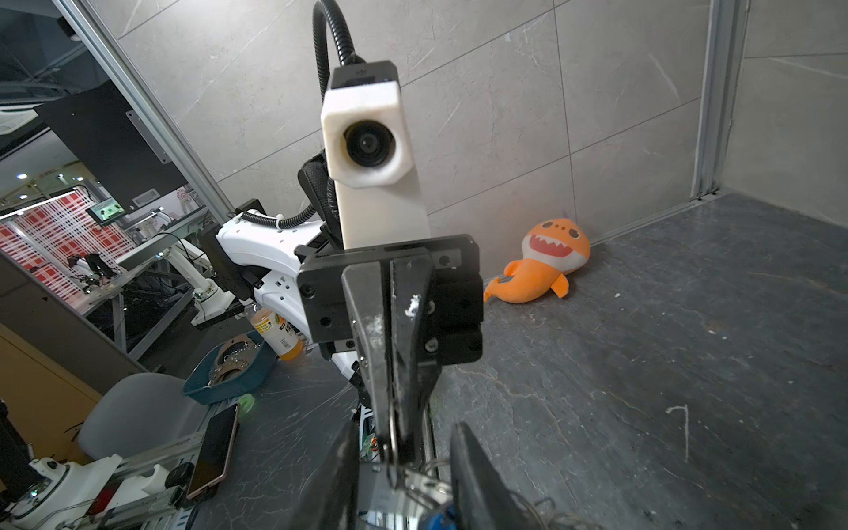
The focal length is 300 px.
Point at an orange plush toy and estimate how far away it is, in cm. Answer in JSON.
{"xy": [554, 245], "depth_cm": 58.4}
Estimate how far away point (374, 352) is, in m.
0.116
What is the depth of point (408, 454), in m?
0.096
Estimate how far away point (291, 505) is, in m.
0.478
